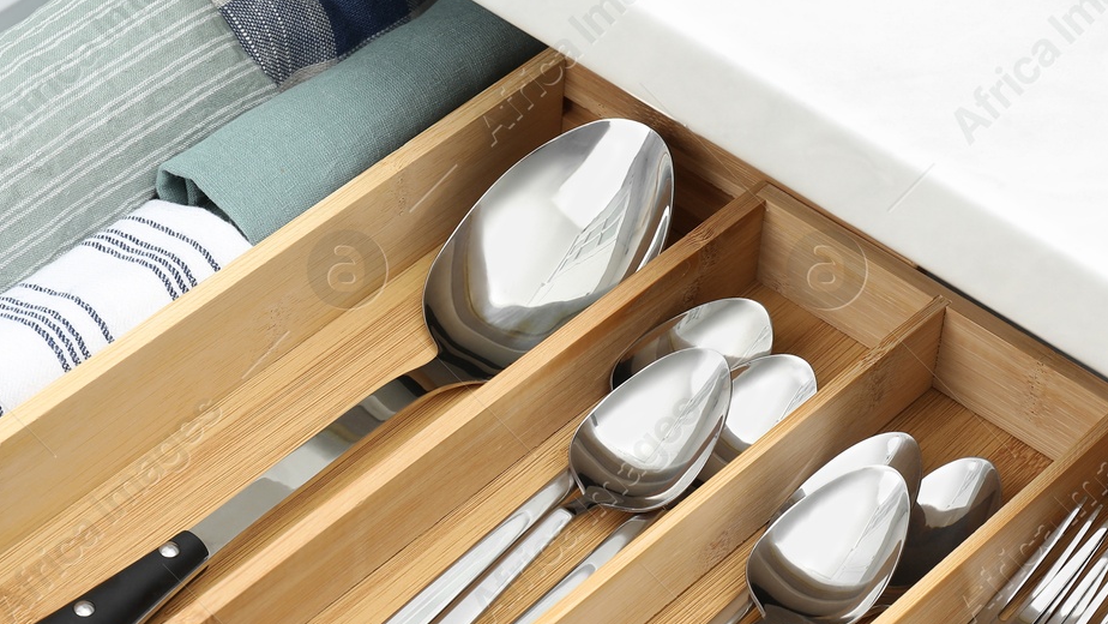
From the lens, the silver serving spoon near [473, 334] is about 861 mm away.
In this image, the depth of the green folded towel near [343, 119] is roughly 871 mm.
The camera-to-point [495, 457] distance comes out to 839 mm.
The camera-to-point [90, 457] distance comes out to 812 mm.
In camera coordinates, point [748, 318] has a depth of 871 mm.
